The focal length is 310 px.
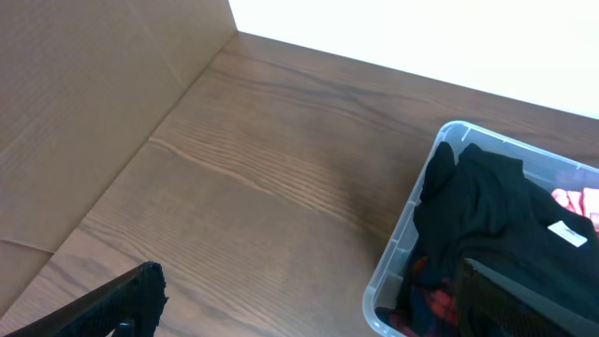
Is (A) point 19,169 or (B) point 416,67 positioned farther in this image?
(B) point 416,67

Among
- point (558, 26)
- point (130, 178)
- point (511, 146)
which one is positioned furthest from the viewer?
point (130, 178)

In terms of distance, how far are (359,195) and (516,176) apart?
0.719 ft

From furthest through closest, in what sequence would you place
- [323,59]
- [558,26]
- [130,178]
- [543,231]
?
1. [323,59]
2. [130,178]
3. [558,26]
4. [543,231]

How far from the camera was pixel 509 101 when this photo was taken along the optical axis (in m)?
0.558

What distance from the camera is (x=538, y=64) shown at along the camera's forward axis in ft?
1.631

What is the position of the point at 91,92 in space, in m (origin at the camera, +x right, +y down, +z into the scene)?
(-0.325, -0.119, 0.466)

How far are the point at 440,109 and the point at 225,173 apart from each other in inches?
16.35

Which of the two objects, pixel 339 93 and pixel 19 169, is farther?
pixel 339 93

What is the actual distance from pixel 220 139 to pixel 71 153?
235 mm

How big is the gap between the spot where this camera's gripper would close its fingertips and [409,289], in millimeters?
278

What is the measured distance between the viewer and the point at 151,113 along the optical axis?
1.913 feet

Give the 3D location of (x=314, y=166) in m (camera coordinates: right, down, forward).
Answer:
(0.022, -0.005, 0.535)

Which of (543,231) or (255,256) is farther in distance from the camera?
(255,256)

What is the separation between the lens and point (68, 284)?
0.473 metres

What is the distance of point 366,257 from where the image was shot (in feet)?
1.473

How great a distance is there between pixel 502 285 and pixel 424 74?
2.005 ft

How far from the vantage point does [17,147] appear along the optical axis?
1.321ft

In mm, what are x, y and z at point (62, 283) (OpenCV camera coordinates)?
(-378, 181, 475)

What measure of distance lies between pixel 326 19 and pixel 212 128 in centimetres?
31.5

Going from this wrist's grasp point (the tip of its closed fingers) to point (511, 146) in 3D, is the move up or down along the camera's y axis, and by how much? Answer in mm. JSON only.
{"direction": "up", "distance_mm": 62}

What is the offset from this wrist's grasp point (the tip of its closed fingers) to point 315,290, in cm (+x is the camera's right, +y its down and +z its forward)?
(2.2, 14.1, 33.9)

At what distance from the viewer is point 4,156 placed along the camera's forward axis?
39.3 centimetres

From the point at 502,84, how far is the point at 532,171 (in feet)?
0.789

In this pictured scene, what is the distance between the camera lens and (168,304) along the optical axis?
0.444 m

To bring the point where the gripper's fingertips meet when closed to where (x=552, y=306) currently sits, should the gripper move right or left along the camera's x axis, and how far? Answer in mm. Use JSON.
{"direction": "right", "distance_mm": 53}

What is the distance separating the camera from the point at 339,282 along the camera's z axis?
437 millimetres
